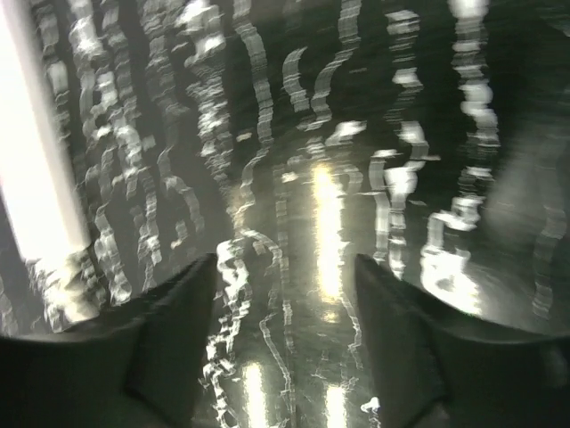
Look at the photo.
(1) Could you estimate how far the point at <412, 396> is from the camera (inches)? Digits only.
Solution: 3.2
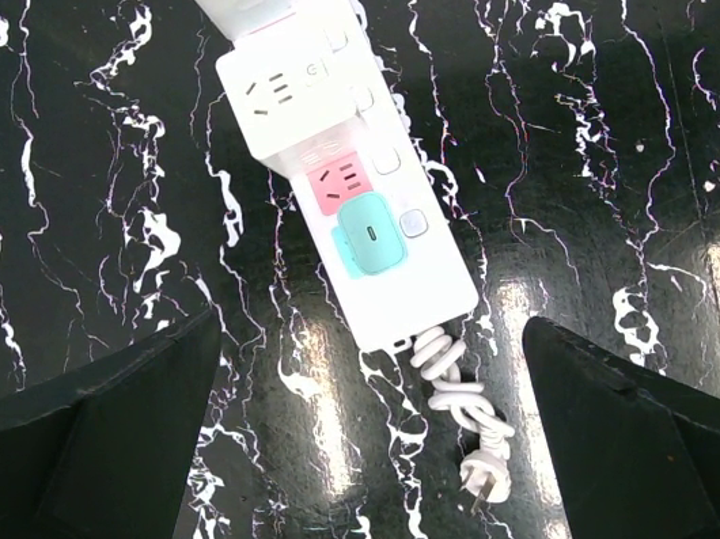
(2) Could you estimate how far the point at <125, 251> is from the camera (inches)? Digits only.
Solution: 14.6
